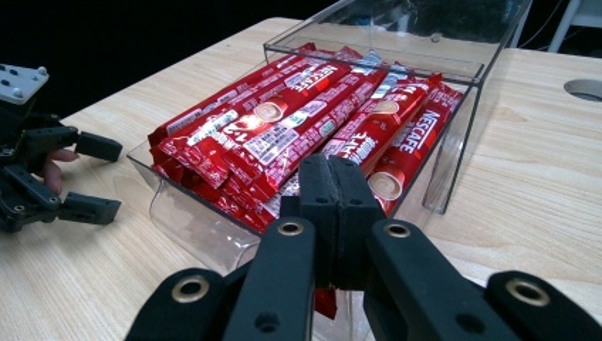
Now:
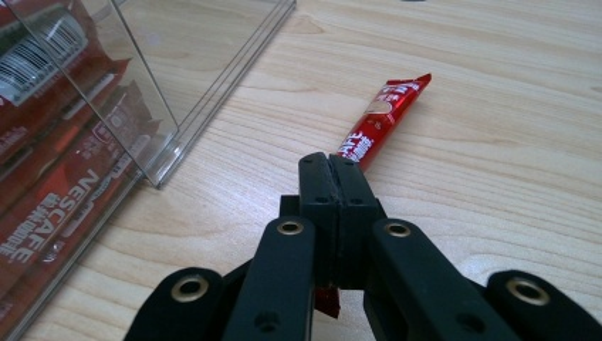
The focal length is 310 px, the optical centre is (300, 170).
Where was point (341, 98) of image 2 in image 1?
[559, 170]
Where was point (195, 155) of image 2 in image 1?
[458, 196]
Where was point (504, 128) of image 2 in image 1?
out of view
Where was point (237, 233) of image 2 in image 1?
[510, 249]
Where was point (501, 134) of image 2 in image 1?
out of view
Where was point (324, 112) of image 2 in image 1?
[549, 178]
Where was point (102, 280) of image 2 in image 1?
hidden
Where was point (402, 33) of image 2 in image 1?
[598, 126]
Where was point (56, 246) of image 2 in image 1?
hidden
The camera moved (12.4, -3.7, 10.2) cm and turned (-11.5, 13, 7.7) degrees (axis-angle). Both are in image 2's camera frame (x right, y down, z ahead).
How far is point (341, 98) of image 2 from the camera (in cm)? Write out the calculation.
Same point in image 1: (559, 170)
Lens distortion: small
Without the rotation = (559, 170) rotated by (11.5, -13, -7.7) degrees = (457, 85)
Disparity in x = 457 - 341 = 116 px
Pixels from centre = 457 - 300 = 157 px
Depth = (focal length * move right - pixels from centre * move ahead) / disparity = (310 * 12.4 - 157 * 10.2) / 116 = (3844 - 1601.4) / 116 = 2242.6 / 116 = 19.3 cm
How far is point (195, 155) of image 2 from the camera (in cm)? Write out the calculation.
Same point in image 1: (458, 196)
Lens distortion: small
Without the rotation = (458, 196) rotated by (11.5, -13, -7.7) degrees = (376, 119)
Disparity in x = 376 - 195 = 181 px
Pixels from centre = 376 - 300 = 76 px
Depth = (focal length * move right - pixels from centre * move ahead) / disparity = (310 * 12.4 - 76 * 10.2) / 181 = (3844 - 775.2) / 181 = 3068.8 / 181 = 17.0 cm
